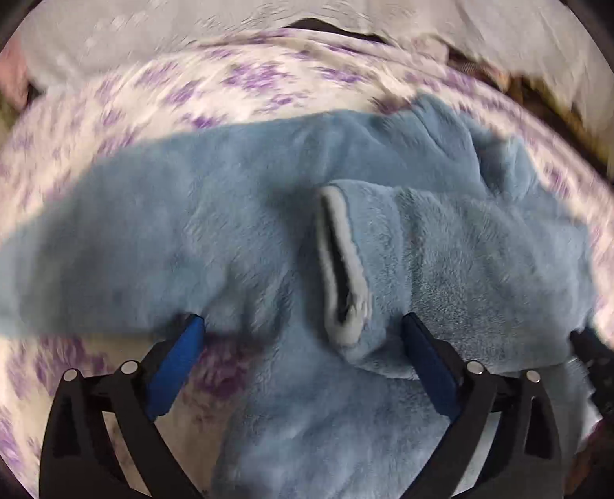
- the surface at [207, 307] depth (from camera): 9.6cm
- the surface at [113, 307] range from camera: 8.5cm
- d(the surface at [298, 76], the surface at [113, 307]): 25.5cm
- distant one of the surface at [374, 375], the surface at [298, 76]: The surface at [298, 76]
